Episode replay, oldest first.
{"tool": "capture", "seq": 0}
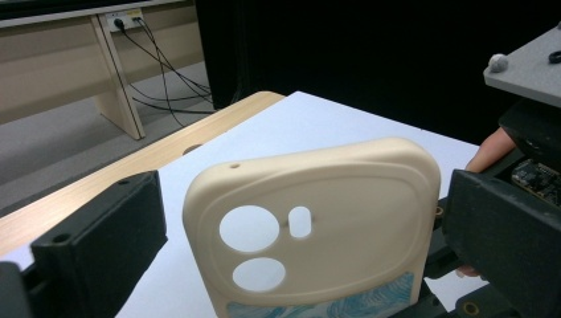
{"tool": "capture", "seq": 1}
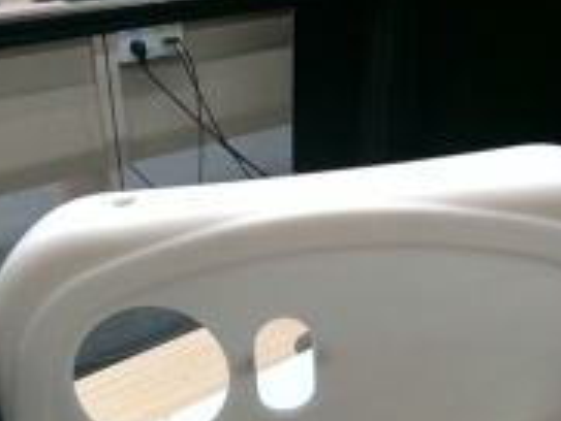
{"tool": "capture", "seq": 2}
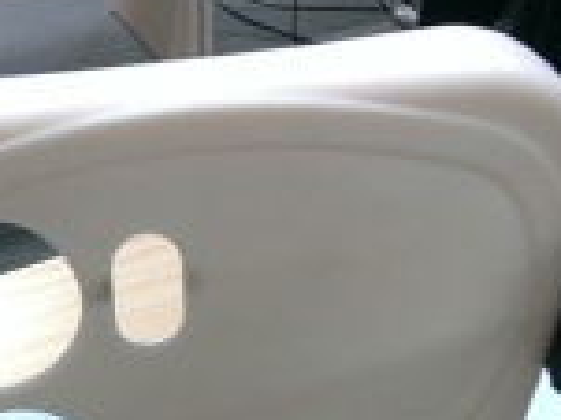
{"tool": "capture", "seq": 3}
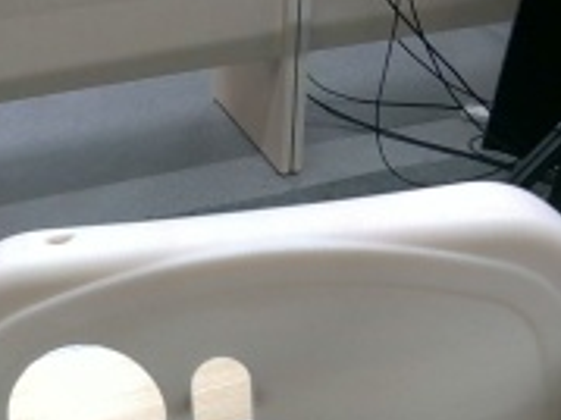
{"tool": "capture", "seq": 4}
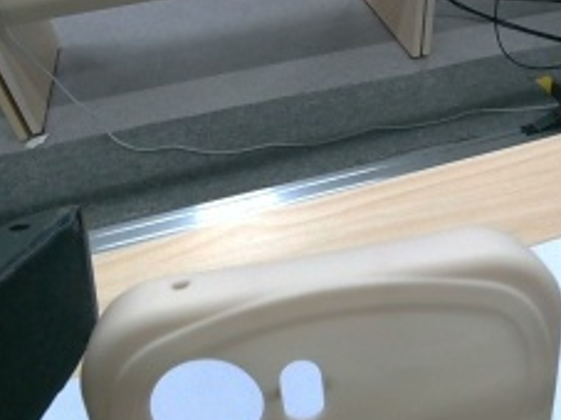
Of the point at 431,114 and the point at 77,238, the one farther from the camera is the point at 431,114.
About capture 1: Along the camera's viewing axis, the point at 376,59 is 145.2 cm out.
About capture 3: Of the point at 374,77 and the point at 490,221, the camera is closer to the point at 490,221.
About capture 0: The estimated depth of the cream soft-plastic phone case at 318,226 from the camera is 8.1 cm.
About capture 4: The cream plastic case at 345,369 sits 8.4 cm from the camera.
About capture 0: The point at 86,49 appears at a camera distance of 131.6 cm.
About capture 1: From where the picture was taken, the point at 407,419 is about 8.5 cm away.
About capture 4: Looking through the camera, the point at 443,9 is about 188.2 cm away.
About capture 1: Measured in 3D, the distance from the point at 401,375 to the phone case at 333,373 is 0.9 cm.
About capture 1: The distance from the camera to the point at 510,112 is 130.1 cm.
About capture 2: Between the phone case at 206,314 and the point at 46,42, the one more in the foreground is the phone case at 206,314.
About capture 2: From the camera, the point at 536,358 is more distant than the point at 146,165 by 2.5 cm.
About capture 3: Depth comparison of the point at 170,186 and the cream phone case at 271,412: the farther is the point at 170,186.
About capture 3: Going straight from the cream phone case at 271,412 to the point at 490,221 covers 3.3 cm.
